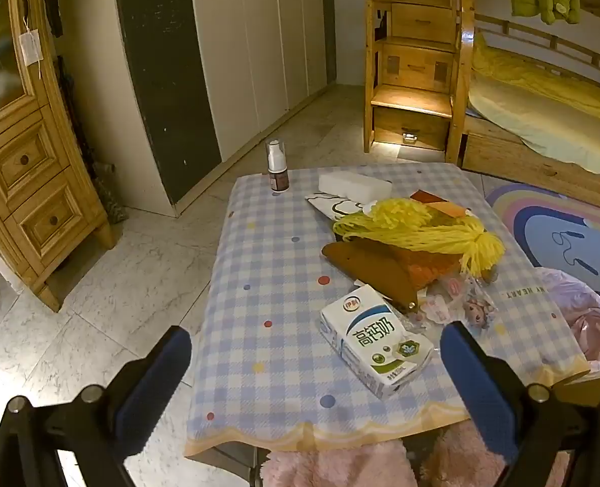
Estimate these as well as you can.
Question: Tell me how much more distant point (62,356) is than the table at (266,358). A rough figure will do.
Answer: 46 centimeters

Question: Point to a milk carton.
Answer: (374,341)

